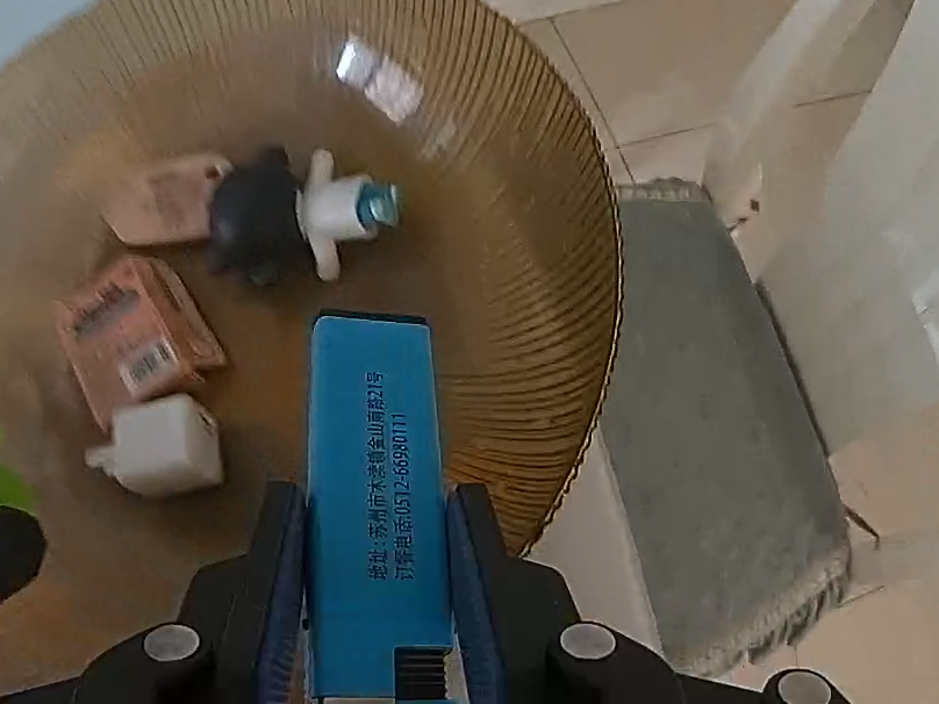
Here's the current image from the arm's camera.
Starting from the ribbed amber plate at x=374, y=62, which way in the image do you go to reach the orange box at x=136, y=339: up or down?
down

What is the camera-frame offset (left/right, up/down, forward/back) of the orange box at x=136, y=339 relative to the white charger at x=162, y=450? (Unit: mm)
16 millimeters left; 35 millimeters up; 24 millimeters forward

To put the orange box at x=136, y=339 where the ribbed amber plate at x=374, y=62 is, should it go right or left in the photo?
right

